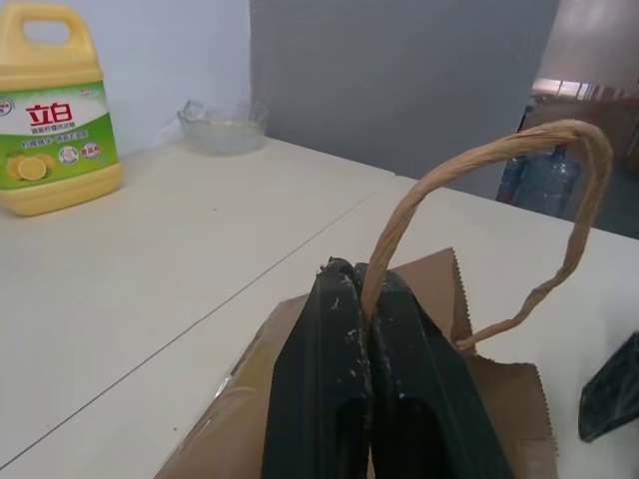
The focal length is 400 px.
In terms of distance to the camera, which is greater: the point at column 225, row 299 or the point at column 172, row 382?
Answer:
the point at column 225, row 299
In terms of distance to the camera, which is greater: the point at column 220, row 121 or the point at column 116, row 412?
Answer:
the point at column 220, row 121
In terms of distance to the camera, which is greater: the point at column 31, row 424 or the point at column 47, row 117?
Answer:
the point at column 47, row 117
